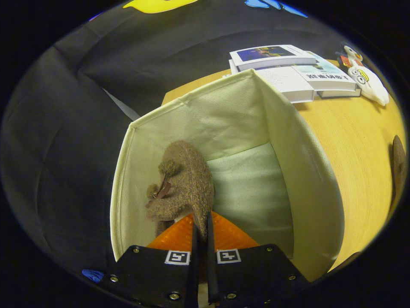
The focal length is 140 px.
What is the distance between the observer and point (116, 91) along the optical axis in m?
0.60

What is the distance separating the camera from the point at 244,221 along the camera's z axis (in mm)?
203

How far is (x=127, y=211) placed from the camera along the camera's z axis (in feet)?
0.43

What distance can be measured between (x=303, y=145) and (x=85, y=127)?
0.76 metres

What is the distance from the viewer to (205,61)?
0.49 m

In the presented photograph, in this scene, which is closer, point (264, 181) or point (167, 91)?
point (264, 181)

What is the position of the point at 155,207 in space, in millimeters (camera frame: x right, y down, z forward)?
(-55, 67, 137)

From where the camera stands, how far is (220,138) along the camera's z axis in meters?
0.22

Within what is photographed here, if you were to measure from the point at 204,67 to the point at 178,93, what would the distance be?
0.626ft

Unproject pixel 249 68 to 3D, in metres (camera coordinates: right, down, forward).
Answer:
(0.112, -0.252, 0.279)

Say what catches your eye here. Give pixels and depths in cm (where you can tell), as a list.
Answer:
- wooden table [357,141]
- white plush toy [367,79]
- fuzzy brown shoe [186,183]: 13.7 cm
- open box [310,171]: 8.4 cm

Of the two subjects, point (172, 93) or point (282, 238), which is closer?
point (282, 238)

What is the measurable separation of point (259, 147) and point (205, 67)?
52.0cm

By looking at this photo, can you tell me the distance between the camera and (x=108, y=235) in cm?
44.1

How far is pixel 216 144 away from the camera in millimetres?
234

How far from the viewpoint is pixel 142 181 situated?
169 mm

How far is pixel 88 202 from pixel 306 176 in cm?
72.9

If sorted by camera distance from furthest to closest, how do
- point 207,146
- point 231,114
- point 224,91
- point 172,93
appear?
point 172,93 > point 207,146 > point 231,114 > point 224,91
